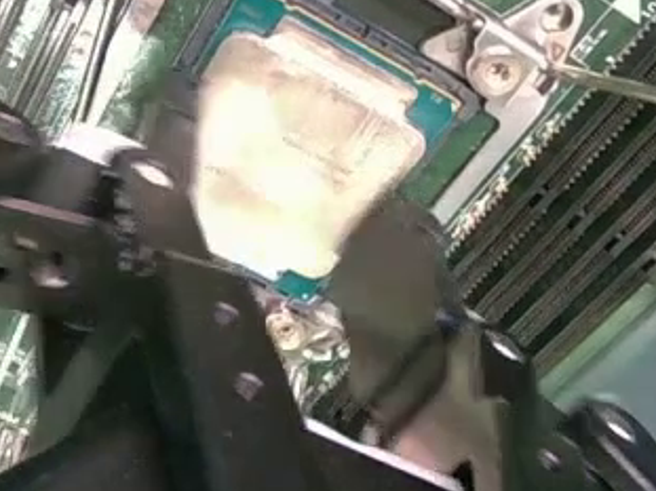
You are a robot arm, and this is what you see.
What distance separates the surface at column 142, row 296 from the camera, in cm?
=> 8.9 centimeters from the camera.
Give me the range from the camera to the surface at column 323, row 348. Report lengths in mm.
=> The camera is 188 millimeters from the surface at column 323, row 348.
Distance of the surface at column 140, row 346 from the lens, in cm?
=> 8.6 centimeters, roughly.
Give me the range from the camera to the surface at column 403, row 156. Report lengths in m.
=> I'd estimate 0.157 meters.
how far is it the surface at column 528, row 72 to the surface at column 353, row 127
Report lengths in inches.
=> ~1.3 inches
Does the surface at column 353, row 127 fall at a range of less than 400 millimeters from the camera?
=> Yes
